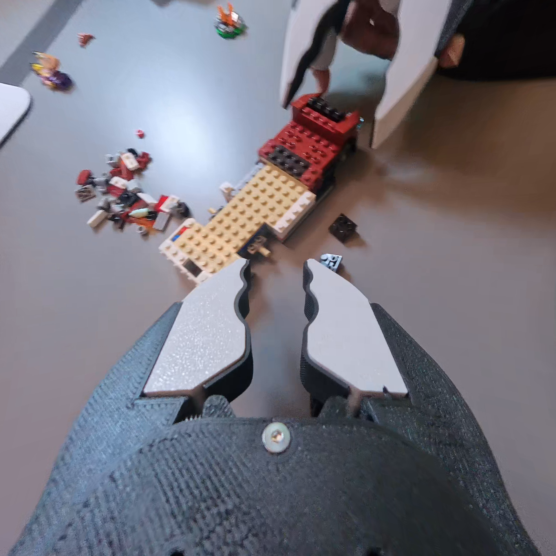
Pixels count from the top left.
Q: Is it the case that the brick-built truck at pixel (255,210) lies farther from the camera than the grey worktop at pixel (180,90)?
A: No
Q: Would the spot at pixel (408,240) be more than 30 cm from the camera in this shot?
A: No
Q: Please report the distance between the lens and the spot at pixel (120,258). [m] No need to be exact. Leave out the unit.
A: 0.20
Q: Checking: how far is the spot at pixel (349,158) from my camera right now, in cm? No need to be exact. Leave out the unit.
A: 20
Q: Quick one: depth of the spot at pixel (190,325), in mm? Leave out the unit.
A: 83
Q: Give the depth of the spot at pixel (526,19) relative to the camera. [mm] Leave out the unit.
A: 197
